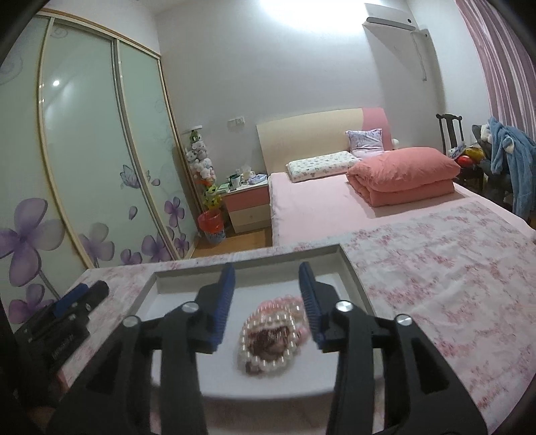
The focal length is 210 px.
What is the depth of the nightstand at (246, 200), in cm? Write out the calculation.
Real size ~ 47.3 cm
Endpoints: (243, 184), (253, 229)
Size in pixels = sqrt((253 - 243)**2 + (229 - 184)**2) = 46 px
Distance = focal length * real size / size in pixels = 210 * 47.3 / 46 = 215.9 cm
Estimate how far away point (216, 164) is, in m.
2.21
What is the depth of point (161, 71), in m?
1.72
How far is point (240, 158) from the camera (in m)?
2.19
